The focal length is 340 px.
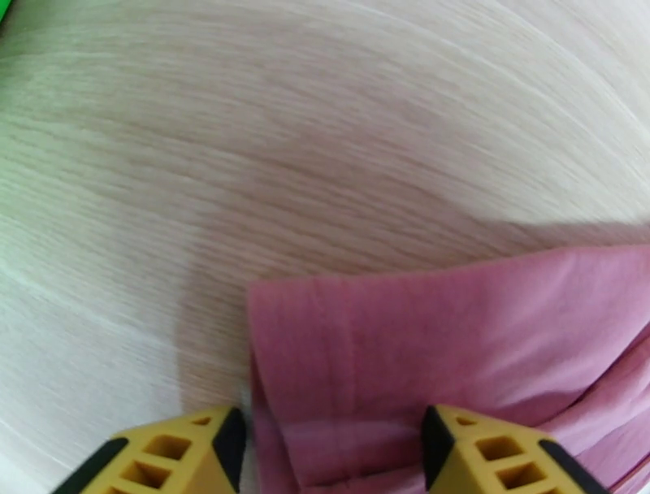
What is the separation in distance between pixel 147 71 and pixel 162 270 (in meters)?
0.06

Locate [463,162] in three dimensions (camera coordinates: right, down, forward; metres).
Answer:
(0.035, -0.024, 0.084)

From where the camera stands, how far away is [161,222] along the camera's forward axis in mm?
79

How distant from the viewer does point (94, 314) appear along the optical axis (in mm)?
81

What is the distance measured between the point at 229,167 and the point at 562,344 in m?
0.11

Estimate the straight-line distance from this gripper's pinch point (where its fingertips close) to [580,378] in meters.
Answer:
0.09

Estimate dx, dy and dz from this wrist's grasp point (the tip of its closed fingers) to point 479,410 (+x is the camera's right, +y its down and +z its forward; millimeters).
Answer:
(44, 0, 0)

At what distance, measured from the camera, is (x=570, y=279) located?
0.09 meters

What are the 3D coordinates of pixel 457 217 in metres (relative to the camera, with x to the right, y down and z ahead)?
(0.034, -0.010, 0.086)

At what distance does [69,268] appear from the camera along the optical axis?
7.8cm

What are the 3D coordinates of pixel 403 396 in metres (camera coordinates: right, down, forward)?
(0.020, 0.039, 0.086)

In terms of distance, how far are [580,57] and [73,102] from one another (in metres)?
0.17

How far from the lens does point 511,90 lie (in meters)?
0.08

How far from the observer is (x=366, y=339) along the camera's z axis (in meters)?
0.08

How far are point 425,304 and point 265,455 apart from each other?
65mm

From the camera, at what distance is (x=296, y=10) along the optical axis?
72 mm

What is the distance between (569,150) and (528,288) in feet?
0.16

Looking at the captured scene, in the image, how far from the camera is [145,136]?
0.245 ft

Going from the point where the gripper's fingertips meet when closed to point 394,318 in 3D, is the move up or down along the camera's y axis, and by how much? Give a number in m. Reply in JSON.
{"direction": "up", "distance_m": 0.032}

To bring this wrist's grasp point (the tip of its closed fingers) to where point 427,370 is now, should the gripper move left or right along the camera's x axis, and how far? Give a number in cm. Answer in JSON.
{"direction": "right", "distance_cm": 2.4}

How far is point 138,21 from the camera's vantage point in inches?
2.65

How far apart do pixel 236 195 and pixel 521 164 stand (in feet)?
0.26
